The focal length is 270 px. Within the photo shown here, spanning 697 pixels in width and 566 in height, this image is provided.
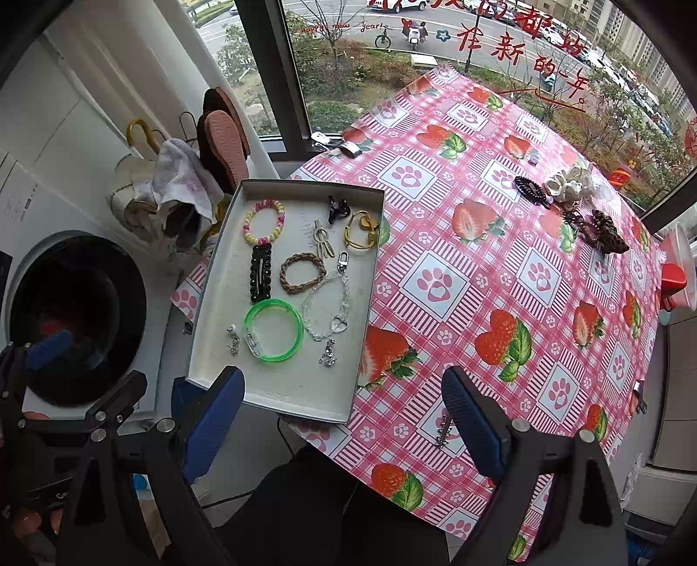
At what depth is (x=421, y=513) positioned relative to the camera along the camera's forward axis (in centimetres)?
25.7

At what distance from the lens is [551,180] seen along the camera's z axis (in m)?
0.35

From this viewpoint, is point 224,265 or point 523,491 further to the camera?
point 224,265

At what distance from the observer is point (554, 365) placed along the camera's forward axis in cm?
28.9

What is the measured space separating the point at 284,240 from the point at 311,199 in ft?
0.24

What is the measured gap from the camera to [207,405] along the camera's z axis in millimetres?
84

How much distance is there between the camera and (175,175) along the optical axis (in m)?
0.47

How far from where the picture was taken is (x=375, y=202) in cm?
35.1

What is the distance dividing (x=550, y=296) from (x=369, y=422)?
12.68 inches

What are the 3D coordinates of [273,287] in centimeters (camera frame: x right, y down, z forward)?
(-8.8, -1.3, 34.2)

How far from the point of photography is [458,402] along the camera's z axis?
0.10 meters

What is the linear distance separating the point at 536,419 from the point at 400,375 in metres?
0.22

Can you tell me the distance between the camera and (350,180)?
389mm

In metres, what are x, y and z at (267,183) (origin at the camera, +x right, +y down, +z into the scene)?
(-0.106, -0.165, 0.354)

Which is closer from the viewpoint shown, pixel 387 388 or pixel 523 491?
pixel 523 491

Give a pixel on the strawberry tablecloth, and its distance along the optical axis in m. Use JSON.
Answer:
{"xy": [479, 283], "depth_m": 0.330}

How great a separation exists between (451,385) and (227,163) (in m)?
0.61

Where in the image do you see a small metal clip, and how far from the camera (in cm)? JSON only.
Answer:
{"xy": [444, 431], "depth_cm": 28.2}

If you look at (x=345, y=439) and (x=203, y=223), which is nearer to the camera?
(x=345, y=439)
